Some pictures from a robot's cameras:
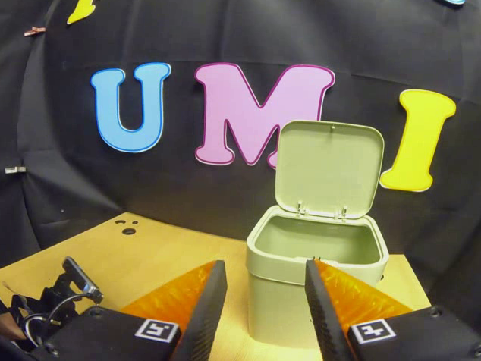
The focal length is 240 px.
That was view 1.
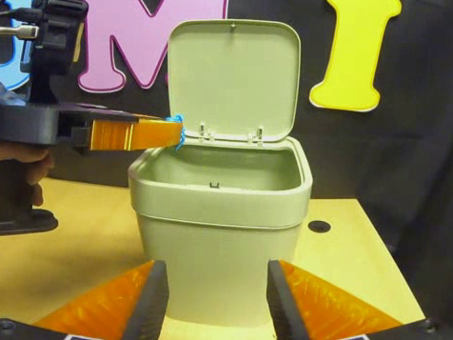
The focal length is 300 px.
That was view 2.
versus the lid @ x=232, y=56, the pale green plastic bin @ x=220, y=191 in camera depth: closer
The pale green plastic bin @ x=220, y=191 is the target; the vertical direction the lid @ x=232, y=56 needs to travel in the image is down.
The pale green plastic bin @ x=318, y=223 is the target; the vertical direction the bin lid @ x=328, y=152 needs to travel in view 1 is down.
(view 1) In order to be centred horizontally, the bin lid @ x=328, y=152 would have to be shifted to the left.
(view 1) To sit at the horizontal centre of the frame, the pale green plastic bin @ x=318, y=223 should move left.
